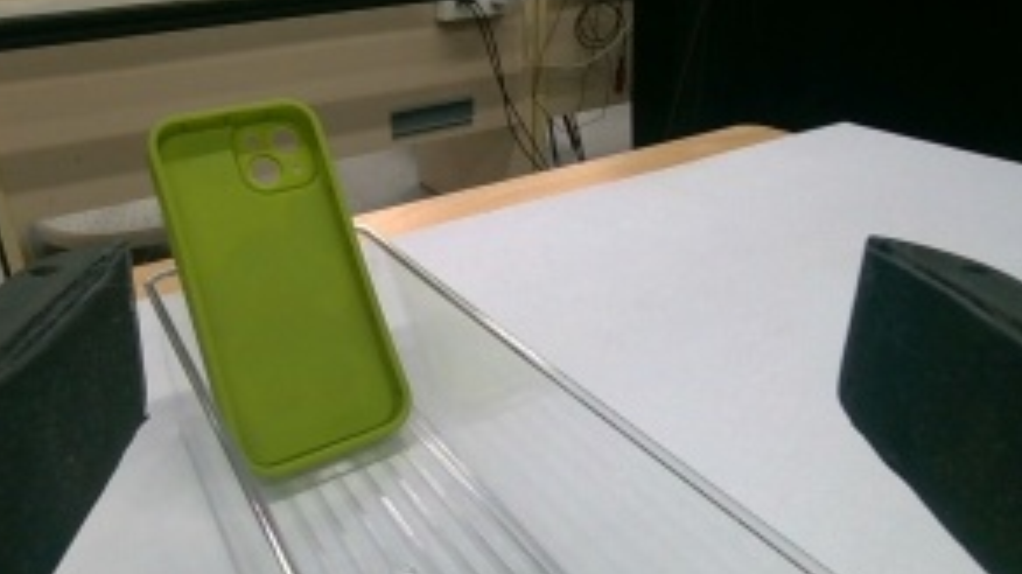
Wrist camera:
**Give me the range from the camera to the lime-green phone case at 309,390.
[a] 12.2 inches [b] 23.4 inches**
[a]

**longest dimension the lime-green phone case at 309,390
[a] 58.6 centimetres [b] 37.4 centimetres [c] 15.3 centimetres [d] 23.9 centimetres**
[c]

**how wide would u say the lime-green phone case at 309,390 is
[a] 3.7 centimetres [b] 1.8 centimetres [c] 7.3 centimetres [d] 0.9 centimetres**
[c]

